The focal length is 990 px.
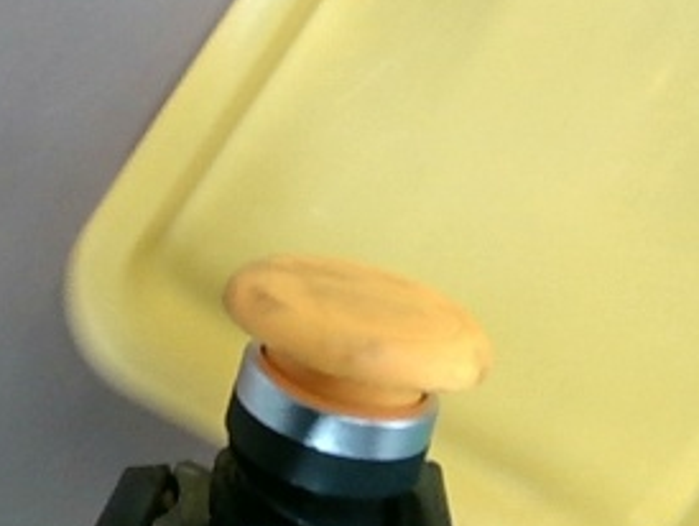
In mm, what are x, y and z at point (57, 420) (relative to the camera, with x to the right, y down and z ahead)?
(-92, 49, 316)

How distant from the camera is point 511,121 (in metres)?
0.317

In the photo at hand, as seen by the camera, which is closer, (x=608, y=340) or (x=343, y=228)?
(x=343, y=228)

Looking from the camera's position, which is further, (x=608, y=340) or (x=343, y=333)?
(x=608, y=340)

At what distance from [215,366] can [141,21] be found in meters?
0.105

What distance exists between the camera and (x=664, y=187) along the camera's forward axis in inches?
13.16

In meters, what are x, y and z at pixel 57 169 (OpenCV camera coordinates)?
(-0.087, -0.028, 0.293)

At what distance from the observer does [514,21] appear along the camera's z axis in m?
0.308

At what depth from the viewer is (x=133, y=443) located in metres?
0.323

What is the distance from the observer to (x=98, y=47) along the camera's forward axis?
285 millimetres

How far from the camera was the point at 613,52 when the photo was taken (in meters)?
0.317

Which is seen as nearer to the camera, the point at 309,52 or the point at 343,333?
the point at 343,333

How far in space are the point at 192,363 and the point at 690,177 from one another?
17.7cm

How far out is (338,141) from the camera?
12.12 inches

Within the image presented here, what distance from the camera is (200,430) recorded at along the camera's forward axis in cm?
32.5

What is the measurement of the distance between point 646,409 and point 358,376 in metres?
0.249

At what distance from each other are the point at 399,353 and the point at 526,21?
7.94 inches

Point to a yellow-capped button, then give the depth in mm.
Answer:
[345, 394], 139 mm
